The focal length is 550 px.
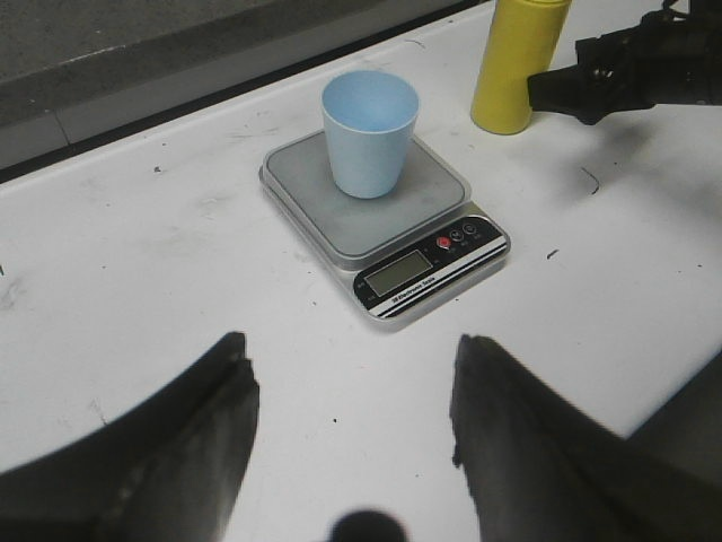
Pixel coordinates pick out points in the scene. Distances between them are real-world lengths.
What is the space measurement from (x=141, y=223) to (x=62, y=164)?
116 mm

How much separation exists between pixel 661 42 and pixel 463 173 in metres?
0.196

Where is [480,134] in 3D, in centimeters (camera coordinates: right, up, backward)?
(12.4, 11.7, -58.3)

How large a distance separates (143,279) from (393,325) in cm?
20.6

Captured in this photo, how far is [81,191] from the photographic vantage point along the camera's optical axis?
51.1cm

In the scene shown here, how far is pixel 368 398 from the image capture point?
0.397 meters

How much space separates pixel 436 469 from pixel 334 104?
0.276 m

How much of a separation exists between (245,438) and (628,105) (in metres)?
0.424

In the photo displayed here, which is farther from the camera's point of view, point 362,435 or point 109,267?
point 109,267

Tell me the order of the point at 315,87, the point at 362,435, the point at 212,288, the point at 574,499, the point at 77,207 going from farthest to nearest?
the point at 315,87
the point at 77,207
the point at 212,288
the point at 362,435
the point at 574,499

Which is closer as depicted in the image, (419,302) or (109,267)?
(419,302)

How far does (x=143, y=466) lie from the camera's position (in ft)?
0.226

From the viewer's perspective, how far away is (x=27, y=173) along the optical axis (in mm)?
523

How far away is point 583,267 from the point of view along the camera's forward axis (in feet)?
1.571

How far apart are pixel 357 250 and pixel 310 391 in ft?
0.369

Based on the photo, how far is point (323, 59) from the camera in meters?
0.656

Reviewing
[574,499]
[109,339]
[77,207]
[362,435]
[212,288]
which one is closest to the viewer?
[574,499]

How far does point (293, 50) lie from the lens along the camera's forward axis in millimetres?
619

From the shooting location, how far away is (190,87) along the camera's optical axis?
57.1 centimetres

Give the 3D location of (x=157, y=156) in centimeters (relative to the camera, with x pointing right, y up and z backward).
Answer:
(-20.0, 8.7, -54.4)

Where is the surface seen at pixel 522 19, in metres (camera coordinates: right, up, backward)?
(0.136, 0.191, -0.471)

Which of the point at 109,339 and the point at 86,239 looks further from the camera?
the point at 86,239

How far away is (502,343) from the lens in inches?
16.87
